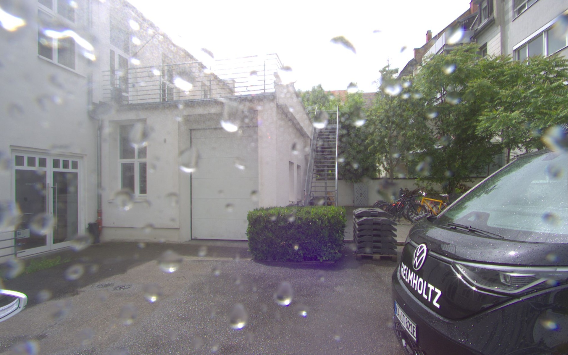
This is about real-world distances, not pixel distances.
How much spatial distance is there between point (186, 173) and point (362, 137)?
1209cm

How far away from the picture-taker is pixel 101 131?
900 centimetres

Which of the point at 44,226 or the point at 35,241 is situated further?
the point at 44,226

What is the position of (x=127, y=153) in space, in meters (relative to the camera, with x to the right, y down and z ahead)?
(-5.32, -0.95, 9.87)

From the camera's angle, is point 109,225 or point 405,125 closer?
point 109,225

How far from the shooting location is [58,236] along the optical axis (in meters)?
8.96

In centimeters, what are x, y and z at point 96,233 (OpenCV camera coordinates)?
(-562, 145, 869)

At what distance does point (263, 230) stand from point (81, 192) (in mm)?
6294

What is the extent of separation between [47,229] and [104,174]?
7.71 feet

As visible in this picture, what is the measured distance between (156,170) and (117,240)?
2457mm

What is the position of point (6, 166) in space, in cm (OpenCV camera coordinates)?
(-635, -35, 664)

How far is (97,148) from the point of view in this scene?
9.09m

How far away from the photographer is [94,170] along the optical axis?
9005 millimetres

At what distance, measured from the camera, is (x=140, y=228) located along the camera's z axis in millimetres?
8834

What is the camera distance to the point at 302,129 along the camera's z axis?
1153 cm

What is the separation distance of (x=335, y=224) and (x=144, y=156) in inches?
312

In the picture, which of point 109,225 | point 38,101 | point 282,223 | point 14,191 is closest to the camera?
point 282,223

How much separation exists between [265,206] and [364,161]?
461 inches

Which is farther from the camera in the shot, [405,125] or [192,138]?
[405,125]

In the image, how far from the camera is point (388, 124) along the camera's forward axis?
46.6 ft

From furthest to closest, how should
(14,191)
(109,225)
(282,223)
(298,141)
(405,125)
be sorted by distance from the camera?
(405,125) → (298,141) → (109,225) → (14,191) → (282,223)

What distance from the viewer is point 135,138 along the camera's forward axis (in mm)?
10499

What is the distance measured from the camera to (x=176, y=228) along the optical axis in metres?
8.58
